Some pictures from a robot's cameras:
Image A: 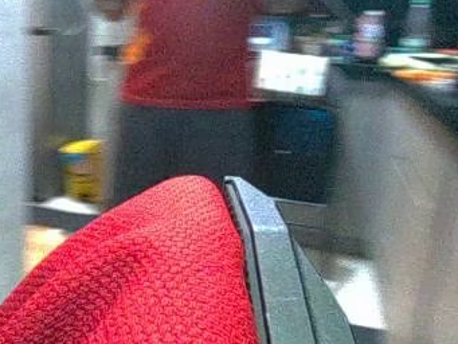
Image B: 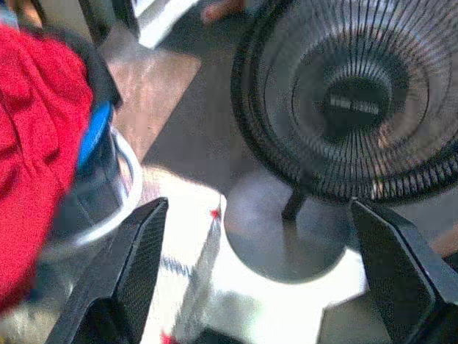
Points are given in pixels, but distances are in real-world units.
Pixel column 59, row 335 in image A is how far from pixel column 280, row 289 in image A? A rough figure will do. approx. 3 centimeters
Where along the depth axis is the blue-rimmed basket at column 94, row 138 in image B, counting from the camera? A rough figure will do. approx. 28 centimeters
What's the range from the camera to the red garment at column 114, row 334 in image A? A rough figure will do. approx. 7 centimeters
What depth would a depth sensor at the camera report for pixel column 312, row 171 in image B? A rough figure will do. approx. 43 centimeters
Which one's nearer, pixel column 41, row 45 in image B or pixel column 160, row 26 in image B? pixel column 41, row 45 in image B
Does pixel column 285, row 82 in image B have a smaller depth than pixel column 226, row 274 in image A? nope
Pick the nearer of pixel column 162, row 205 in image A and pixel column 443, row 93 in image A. pixel column 162, row 205 in image A
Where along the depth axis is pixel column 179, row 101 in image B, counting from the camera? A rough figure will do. approx. 93 centimeters
